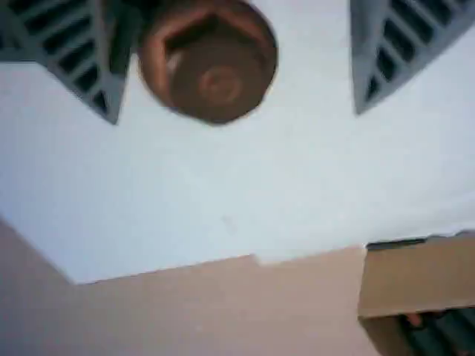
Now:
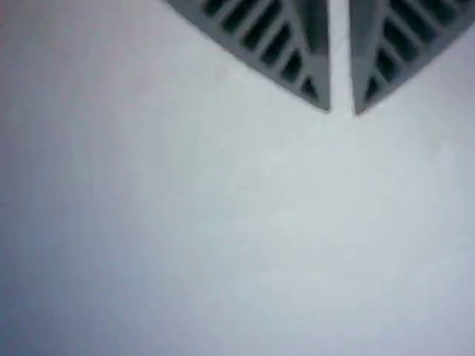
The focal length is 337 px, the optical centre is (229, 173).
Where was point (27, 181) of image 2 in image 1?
out of view
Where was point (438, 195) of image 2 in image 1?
[243, 250]
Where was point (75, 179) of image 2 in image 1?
out of view
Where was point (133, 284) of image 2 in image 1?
out of view
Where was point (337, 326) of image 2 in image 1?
out of view
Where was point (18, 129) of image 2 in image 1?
out of view
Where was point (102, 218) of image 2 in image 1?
out of view
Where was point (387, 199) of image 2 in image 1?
[209, 260]
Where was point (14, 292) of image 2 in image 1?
out of view
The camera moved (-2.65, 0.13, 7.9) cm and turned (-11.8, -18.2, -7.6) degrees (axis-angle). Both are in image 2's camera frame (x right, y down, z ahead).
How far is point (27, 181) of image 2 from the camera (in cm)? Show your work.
In image 1: out of view, so can't triangulate
Depth by eye ~ 18.6 cm
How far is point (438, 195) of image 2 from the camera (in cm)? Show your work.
In image 1: (243, 250)
Lens distortion: small
Without the rotation = (243, 250) rotated by (11.8, 18.2, 7.6) degrees = (347, 190)
Parallax in x = 347 - 438 = -91 px
Pixels from centre = 347 - 229 = 118 px
Depth = (focal length * move right - pixels from centre * move ahead) / parallax = (337 * (-2.65) - 118 * 7.9) / (-91) = (-893.05 - 932.2) / (-91) = -1825.25 / (-91) = 20.1 cm
